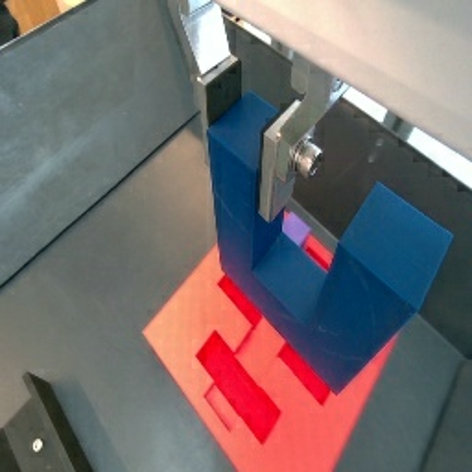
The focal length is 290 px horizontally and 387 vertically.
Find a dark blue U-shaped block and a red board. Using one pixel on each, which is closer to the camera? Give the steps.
Dark blue U-shaped block: pixel (388, 259), depth: about 10.4 cm
Red board: pixel (268, 410), depth: about 32.9 cm
Comparison: 10.4 < 32.9
Closer: dark blue U-shaped block
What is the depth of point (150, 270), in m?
0.444
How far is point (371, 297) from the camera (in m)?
0.109
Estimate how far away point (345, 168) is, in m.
0.419
